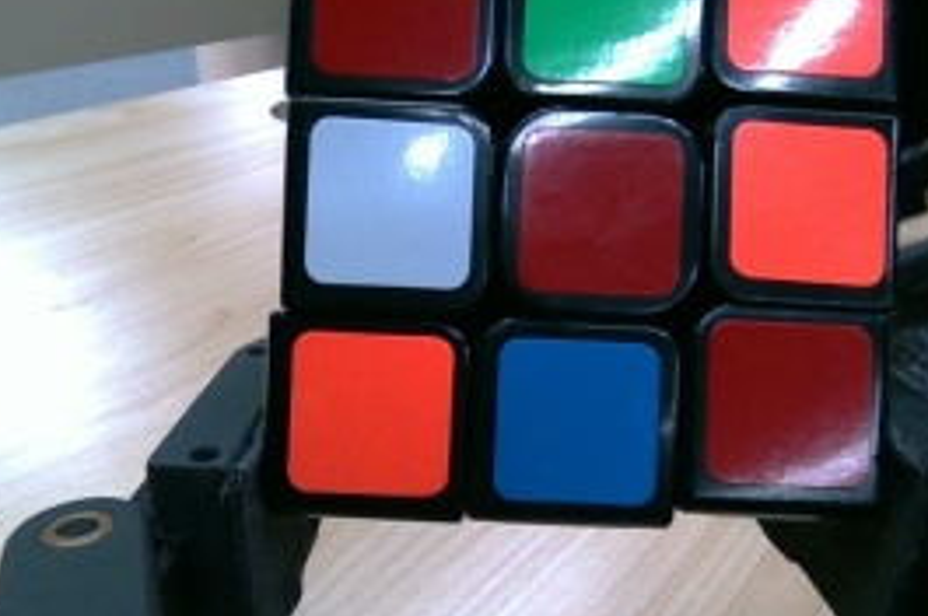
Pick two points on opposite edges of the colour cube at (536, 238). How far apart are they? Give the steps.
Real span ≈ 6.0 cm
Edge pixels: (285, 238), (891, 238)
Apparent span = 891 - 285 = 606 px
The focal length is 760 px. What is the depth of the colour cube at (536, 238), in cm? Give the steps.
Distance from the camera = focal length * real span / apparent span = 760 * 6.0 / 606 = 7.5 cm
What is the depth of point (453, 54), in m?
0.07
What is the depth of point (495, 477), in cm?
7.5
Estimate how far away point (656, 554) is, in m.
0.23
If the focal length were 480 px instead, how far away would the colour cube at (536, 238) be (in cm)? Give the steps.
Distance from the camera = focal length * real span / apparent span = 480 * 6.0 / 606 = 4.8 cm
